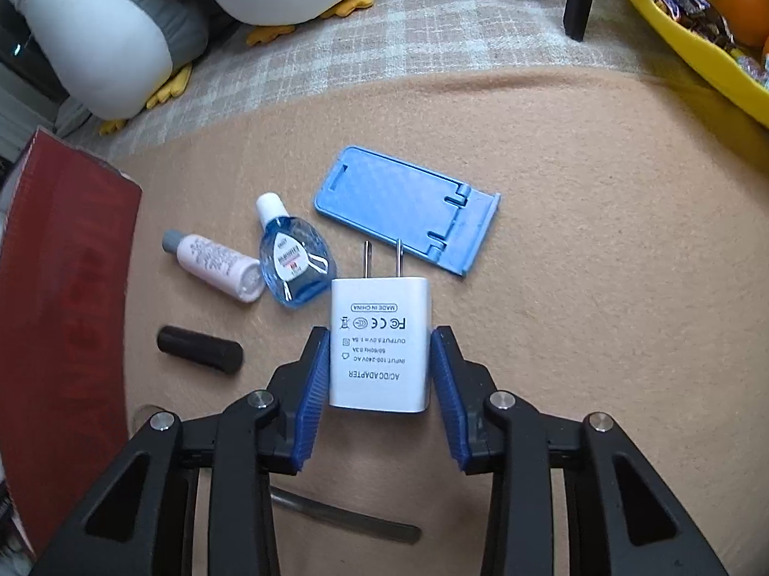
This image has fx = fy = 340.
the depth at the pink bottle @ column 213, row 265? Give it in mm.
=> Depth: 141 mm.
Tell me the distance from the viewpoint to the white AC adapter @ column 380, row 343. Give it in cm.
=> The white AC adapter @ column 380, row 343 sits about 11.0 cm away.
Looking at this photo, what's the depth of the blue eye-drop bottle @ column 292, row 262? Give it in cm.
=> It's roughly 13.4 cm from the lens.
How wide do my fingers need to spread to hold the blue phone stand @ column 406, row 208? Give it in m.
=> About 0.038 m, judging by the image.
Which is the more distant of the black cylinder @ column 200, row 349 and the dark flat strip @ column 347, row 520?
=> The black cylinder is farther.
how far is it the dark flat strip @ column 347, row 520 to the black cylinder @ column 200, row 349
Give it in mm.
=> About 104 mm.
